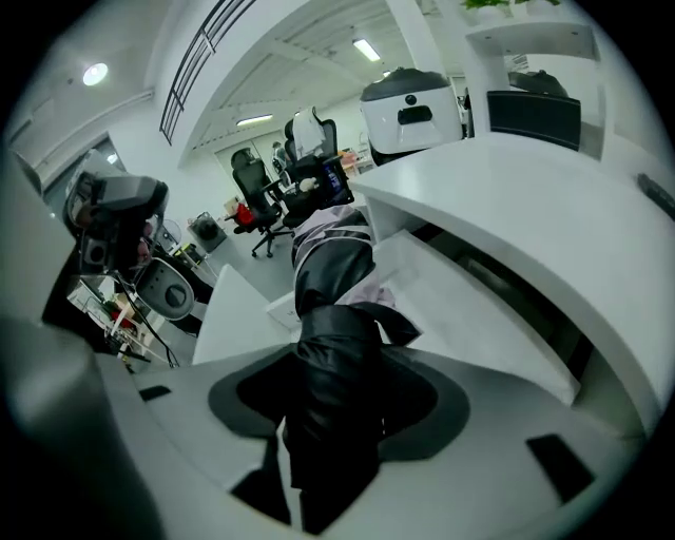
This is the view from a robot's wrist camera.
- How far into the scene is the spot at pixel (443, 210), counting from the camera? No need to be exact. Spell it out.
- ninety-nine millimetres
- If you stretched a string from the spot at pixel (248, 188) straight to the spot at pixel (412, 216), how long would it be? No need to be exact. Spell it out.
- one thousand five hundred ninety millimetres
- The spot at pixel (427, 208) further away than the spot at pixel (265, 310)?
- no
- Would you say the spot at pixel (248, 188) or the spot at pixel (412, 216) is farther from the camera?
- the spot at pixel (248, 188)
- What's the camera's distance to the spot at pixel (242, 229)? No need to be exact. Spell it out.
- one thousand six hundred sixteen millimetres
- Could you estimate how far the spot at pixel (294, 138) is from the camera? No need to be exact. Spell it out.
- one thousand one hundred twelve millimetres
